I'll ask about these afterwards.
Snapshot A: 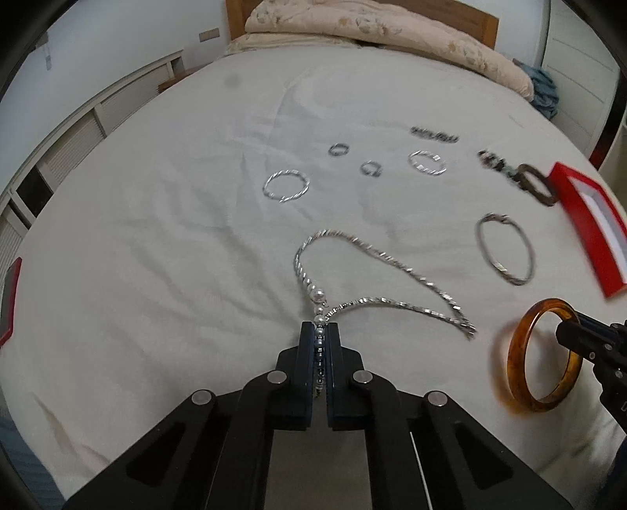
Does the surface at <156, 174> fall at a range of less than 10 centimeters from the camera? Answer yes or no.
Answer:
no
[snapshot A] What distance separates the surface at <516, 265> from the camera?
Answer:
13.8 centimeters
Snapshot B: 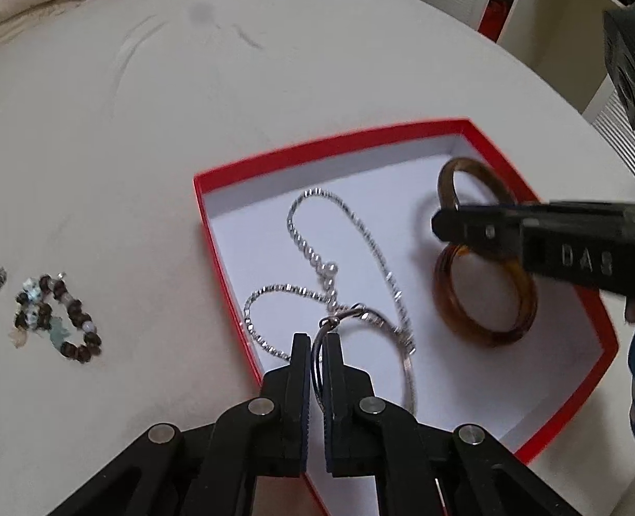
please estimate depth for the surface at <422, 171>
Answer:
22.2 centimeters
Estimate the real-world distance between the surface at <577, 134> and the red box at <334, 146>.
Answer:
44.8 centimeters
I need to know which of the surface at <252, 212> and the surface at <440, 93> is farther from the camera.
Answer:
the surface at <440, 93>
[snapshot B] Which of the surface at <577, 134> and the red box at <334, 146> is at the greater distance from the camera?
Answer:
the surface at <577, 134>
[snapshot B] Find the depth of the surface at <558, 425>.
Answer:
12.2 centimeters
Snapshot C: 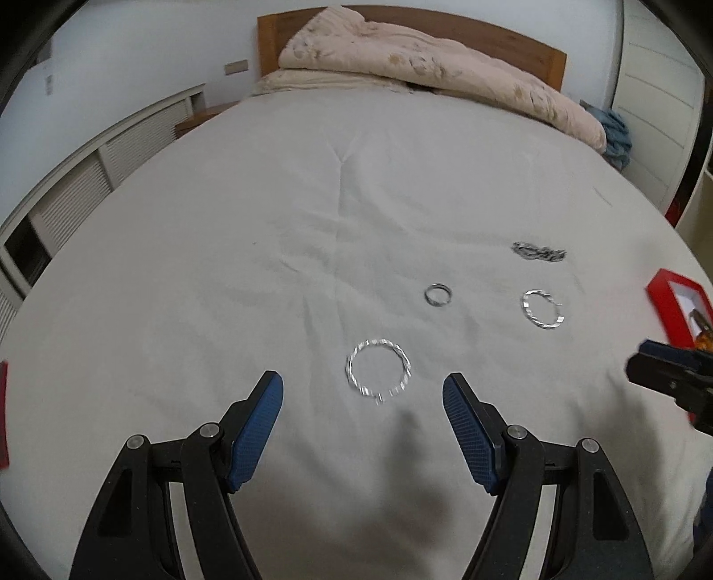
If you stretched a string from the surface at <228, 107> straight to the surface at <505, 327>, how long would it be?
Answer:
173.6 centimeters
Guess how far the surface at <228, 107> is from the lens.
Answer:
114.9 centimeters
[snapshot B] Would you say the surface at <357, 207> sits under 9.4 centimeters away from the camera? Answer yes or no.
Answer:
no
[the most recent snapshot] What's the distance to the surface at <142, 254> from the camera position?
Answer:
23.5 centimeters
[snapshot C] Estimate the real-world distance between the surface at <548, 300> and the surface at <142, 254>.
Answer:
41.6 centimeters
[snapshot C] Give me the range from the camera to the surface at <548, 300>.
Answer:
20.1 centimeters
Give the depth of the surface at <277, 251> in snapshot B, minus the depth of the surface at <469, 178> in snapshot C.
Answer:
-15.7 centimeters
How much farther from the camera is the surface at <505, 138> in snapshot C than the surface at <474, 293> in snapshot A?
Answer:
39.9 centimeters
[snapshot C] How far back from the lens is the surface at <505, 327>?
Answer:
18.3 centimeters
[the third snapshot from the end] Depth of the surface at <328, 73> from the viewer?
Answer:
40.4 centimeters
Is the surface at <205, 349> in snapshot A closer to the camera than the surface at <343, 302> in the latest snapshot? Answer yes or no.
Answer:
yes
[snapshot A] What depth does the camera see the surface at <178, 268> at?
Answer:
14.3 centimeters
